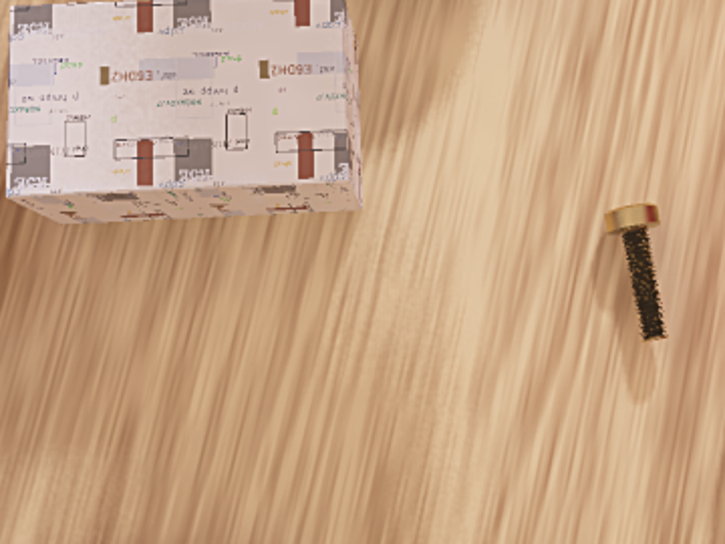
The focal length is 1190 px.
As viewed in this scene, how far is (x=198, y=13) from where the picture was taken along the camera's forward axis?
0.46 m

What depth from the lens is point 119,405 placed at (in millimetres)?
504

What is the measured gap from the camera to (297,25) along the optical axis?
17.79 inches

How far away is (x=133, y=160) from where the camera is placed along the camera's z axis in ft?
1.48

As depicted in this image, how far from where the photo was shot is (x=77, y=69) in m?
0.46

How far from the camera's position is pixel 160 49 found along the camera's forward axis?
45.5 cm
